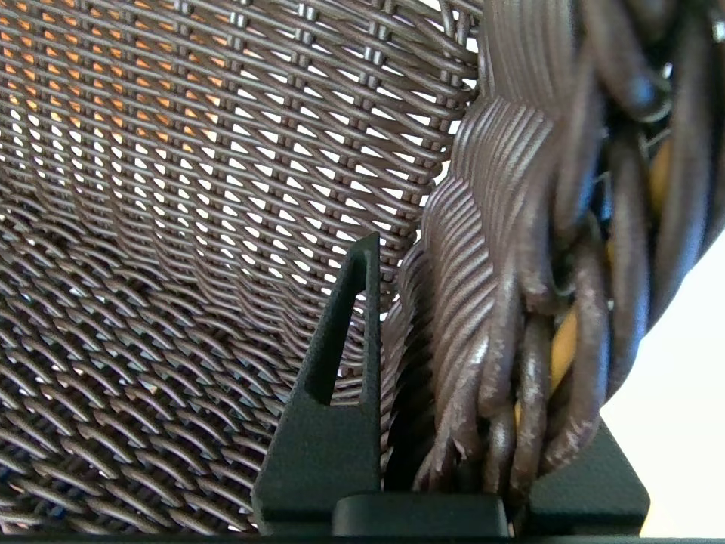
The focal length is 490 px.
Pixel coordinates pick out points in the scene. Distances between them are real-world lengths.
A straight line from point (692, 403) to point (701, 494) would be 9 centimeters long.
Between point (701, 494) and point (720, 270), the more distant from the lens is point (701, 494).
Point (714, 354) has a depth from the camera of 35 centimeters.
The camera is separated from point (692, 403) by 36 centimeters.
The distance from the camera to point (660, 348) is 36 centimeters.
